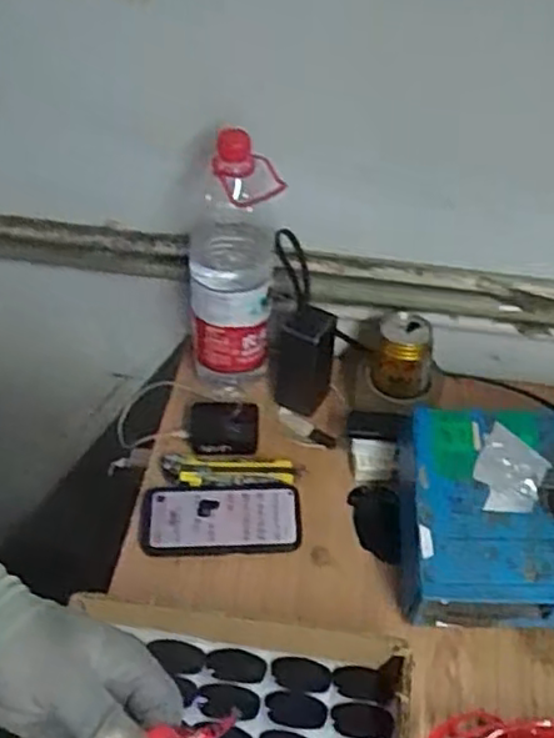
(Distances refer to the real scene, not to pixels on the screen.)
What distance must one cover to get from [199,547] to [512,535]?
12.36 inches

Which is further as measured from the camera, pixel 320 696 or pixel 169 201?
pixel 169 201

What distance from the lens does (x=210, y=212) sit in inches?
34.79

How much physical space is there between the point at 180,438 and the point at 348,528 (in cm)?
22.2

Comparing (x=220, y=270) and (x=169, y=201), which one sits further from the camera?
(x=169, y=201)

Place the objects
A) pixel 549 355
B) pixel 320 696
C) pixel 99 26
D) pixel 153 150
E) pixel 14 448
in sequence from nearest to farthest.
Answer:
pixel 320 696, pixel 99 26, pixel 153 150, pixel 549 355, pixel 14 448

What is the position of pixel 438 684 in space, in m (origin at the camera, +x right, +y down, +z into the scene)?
(0.155, 0.304, 0.724)

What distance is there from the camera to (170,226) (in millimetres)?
924

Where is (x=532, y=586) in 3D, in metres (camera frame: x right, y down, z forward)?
(0.232, 0.198, 0.689)

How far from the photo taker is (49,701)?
0.39 metres

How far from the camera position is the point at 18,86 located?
2.708 ft

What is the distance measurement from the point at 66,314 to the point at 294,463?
1.183ft

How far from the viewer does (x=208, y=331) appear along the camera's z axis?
0.87 metres

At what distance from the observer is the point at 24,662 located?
15.56 inches

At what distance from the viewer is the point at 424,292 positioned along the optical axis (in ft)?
2.99

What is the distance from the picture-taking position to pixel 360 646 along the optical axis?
664mm

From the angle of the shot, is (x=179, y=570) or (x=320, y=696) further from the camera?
(x=179, y=570)

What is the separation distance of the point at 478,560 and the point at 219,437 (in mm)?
341

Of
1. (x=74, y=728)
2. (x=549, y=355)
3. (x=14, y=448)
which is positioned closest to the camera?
(x=74, y=728)

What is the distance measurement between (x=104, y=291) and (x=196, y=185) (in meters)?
0.18

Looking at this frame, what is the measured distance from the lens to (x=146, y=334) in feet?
3.44

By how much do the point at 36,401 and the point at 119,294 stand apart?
11.23 inches

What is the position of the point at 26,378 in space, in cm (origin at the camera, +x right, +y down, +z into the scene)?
(-35.1, 1.7, 113.4)
